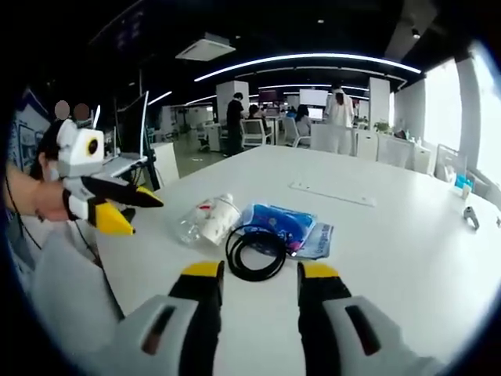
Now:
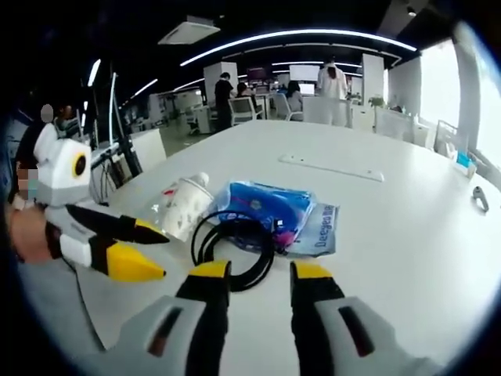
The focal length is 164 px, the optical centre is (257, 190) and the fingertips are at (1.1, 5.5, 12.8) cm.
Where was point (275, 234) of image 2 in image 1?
[287, 243]
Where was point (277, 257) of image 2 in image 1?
[288, 258]
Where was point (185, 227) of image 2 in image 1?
[220, 234]
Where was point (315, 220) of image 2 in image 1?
[316, 234]
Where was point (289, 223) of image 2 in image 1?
[296, 235]
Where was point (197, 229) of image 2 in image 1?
[229, 237]
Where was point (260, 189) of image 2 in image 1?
[276, 210]
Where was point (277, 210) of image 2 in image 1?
[288, 226]
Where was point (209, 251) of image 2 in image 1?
[237, 253]
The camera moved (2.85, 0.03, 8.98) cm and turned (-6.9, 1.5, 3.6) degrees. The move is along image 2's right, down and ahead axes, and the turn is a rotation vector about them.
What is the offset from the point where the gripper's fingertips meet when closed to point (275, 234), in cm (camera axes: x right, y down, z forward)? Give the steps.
Match in image 1: (287, 243)
Lens distortion: too large to triangulate
Estimated depth ≈ 21.1 cm
Right of the camera ≈ 2.4 cm
Down from the camera ≈ 5.9 cm
From the fingertips = (right, down, depth) − fingertips = (2.4, 5.9, 21.1) − (1.1, 5.5, 12.8) = (1.3, 0.4, 8.3) cm
Is that point where the fingertips would close? no
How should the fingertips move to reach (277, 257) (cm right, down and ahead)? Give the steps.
Match in image 1: (288, 258)
Lens distortion: too large to triangulate
Estimated depth ≈ 20.6 cm
Right of the camera ≈ 2.7 cm
Down from the camera ≈ 9.0 cm
From the fingertips = (right, down, depth) − fingertips = (2.7, 9.0, 20.6) − (1.1, 5.5, 12.8) = (1.6, 3.5, 7.8) cm
Is that point where the fingertips would close? no
